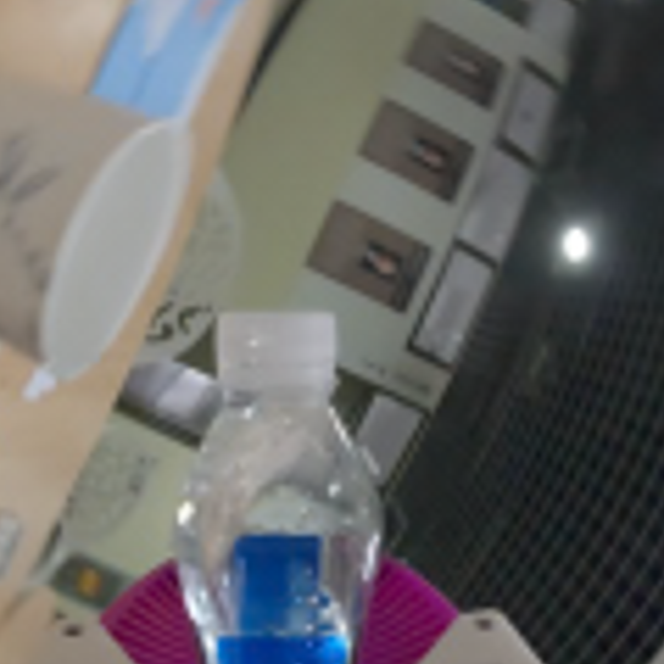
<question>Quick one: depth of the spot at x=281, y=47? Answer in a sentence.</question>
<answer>Looking through the camera, the spot at x=281, y=47 is about 3.66m away.</answer>
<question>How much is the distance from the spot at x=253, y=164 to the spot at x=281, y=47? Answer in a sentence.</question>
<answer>In the real scene, the spot at x=253, y=164 and the spot at x=281, y=47 are separated by 1.12m, point to point.</answer>
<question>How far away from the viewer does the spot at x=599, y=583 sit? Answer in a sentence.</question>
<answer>The range from the camera to the spot at x=599, y=583 is 1.57m.</answer>
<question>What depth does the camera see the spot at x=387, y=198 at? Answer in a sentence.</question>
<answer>The picture puts the spot at x=387, y=198 at a depth of 3.87m.</answer>
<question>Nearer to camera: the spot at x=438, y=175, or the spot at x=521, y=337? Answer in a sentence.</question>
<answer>From the camera's viewpoint, the closer of the spot at x=438, y=175 and the spot at x=521, y=337 is the spot at x=521, y=337.</answer>
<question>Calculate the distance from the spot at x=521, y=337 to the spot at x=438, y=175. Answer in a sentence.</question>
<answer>A straight line from the spot at x=521, y=337 to the spot at x=438, y=175 would be 1.59m long.</answer>
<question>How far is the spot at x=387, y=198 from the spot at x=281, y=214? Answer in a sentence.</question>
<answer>Going straight from the spot at x=387, y=198 to the spot at x=281, y=214 covers 0.87m.</answer>
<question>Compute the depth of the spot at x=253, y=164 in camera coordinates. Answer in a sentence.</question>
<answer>Relative to the camera, the spot at x=253, y=164 sits at a depth of 3.72m.</answer>
